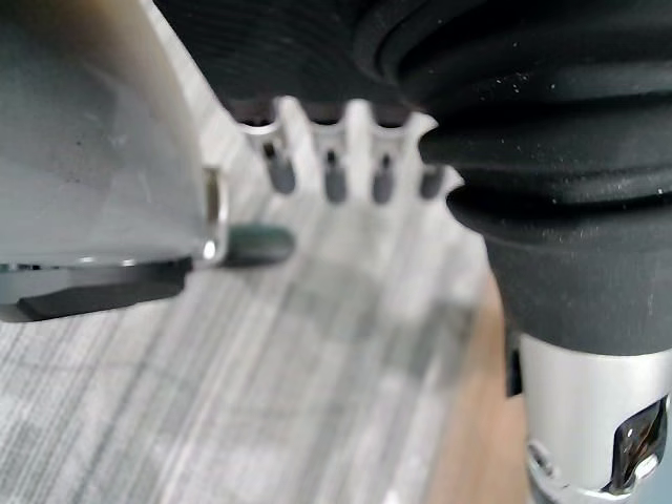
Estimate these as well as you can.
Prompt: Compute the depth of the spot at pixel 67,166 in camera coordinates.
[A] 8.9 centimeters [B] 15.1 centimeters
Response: [A] 8.9 centimeters

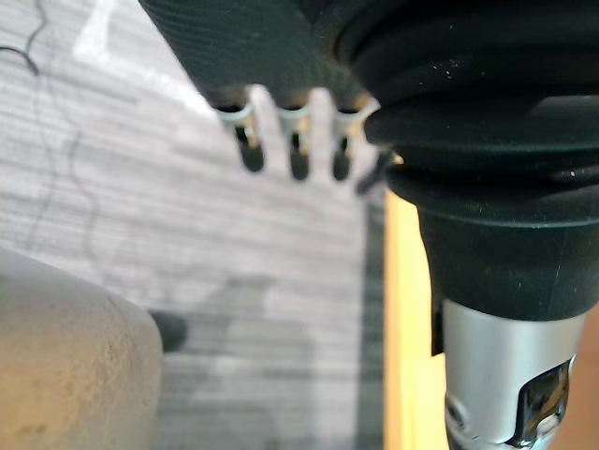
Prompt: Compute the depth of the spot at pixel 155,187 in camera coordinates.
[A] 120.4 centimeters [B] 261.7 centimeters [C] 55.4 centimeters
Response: [C] 55.4 centimeters

